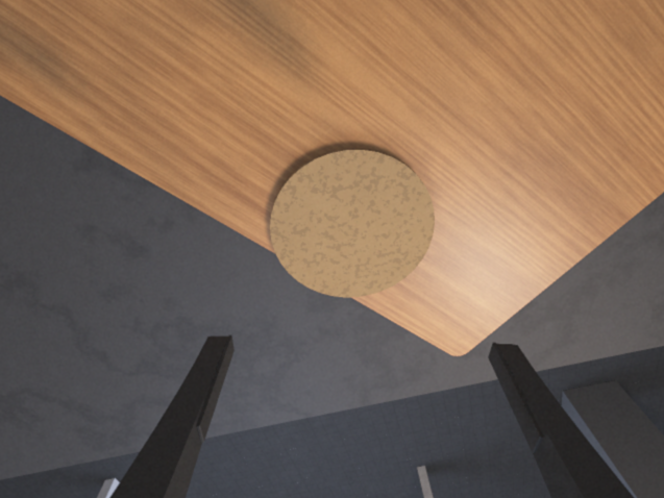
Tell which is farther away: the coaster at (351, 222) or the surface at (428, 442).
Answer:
the surface at (428, 442)
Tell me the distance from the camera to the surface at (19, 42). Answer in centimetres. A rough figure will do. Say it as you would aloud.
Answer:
fifteen centimetres
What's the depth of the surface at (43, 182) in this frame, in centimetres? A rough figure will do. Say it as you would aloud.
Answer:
nineteen centimetres
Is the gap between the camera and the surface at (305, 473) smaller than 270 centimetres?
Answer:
yes
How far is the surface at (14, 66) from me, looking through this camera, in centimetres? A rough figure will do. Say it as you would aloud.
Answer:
sixteen centimetres
